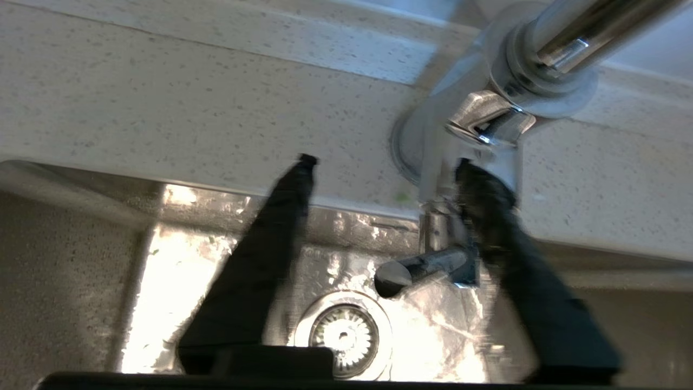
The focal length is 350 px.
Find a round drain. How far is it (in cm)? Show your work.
Pixel: (345, 329)
Endpoints: (324, 311), (368, 365)
Size in pixels = √((368 − 324)² + (365 − 311)²) = 70 px
Physical size ≈ 7.7 cm
Depth = focal length × physical size / size in pixels = 350 × 7.7 / 70 = 38.5 cm
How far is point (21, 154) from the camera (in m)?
0.19
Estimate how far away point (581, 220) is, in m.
0.23
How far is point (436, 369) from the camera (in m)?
0.40
